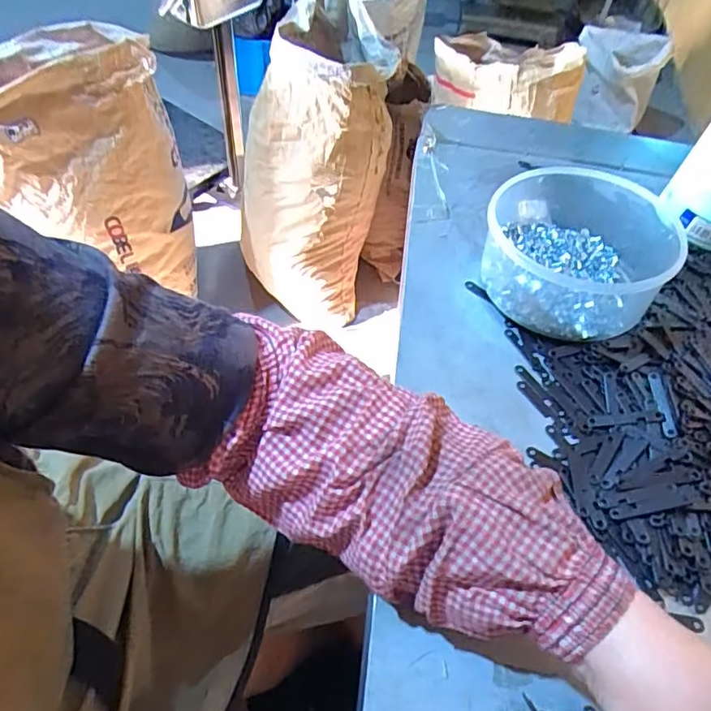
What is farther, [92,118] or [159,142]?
[159,142]

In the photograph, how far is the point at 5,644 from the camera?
0.825 feet

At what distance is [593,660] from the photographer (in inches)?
9.83

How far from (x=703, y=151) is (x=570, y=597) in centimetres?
43.8

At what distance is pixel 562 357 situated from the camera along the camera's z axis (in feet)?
1.442

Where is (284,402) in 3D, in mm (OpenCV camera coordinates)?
(-40, 27, 310)

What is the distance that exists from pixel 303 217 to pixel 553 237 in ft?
2.704

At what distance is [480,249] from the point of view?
0.518 meters

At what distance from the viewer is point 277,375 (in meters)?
0.321

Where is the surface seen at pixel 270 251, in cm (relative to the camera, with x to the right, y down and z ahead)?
(-20.4, -25.1, 133.4)

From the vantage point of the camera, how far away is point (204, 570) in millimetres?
519

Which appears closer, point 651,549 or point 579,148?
point 651,549

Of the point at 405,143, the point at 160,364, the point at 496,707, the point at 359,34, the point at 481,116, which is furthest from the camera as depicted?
the point at 405,143

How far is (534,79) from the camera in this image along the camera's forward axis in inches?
44.58

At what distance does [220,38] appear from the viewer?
1251mm

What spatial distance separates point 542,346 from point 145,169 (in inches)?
36.53

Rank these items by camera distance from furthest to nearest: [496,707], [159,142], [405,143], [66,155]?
[405,143] > [159,142] > [66,155] > [496,707]

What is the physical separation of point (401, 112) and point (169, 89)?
962 millimetres

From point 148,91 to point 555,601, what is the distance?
3.636 feet

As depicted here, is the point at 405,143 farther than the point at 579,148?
Yes

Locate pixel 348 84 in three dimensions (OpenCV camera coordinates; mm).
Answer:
(-13, -500, 1023)

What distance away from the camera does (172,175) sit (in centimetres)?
117.3

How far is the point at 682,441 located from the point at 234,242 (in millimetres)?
1452
